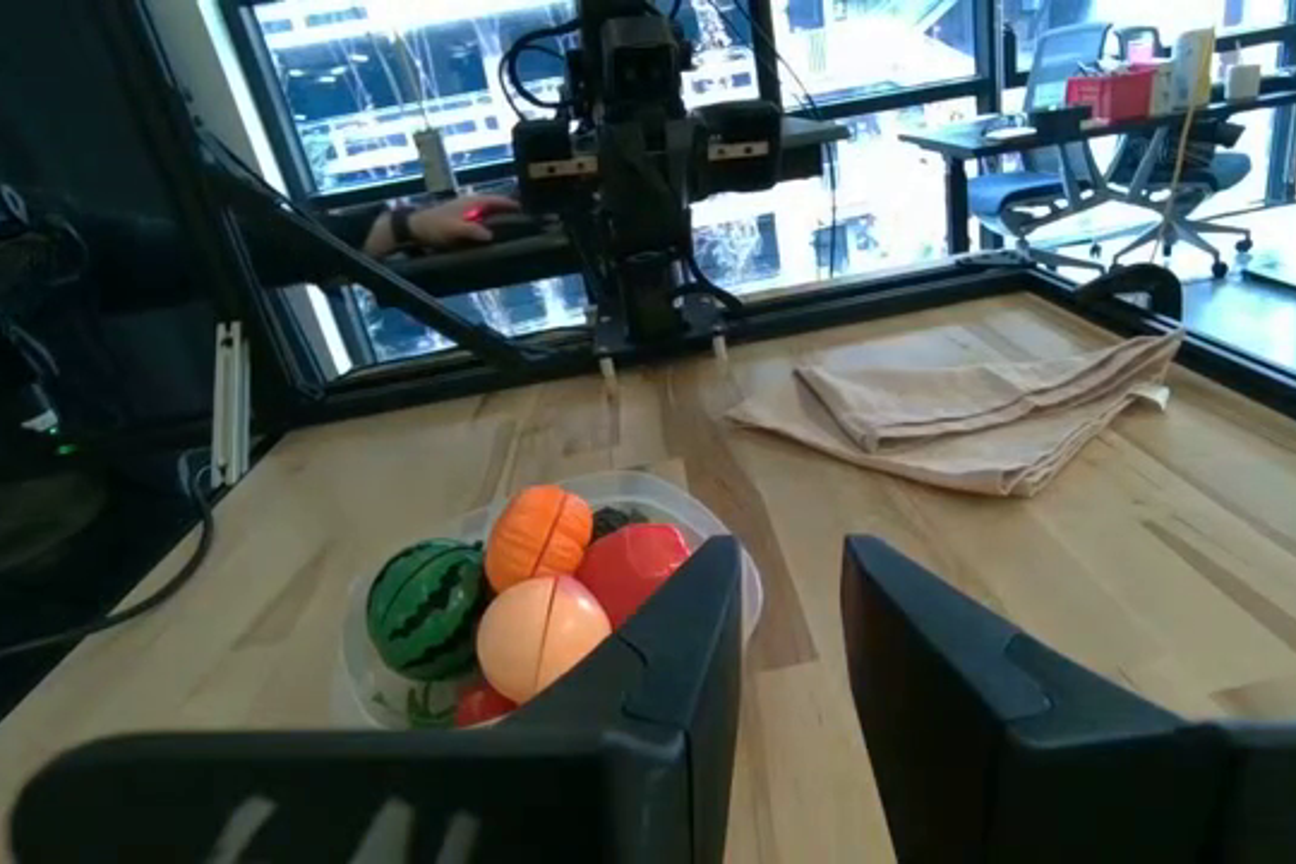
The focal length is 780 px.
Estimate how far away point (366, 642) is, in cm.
34.4
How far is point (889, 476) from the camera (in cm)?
46.8
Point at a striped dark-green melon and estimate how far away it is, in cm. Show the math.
Pixel: (428, 598)
Endpoints: (428, 541), (428, 680)
Apparent size = 680 − 541 = 139 px
Actual size ≈ 5.7 cm
Depth = focal length × actual size ÷ apparent size = 780 × 5.7 ÷ 139 = 32.0 cm
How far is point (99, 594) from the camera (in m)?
0.466
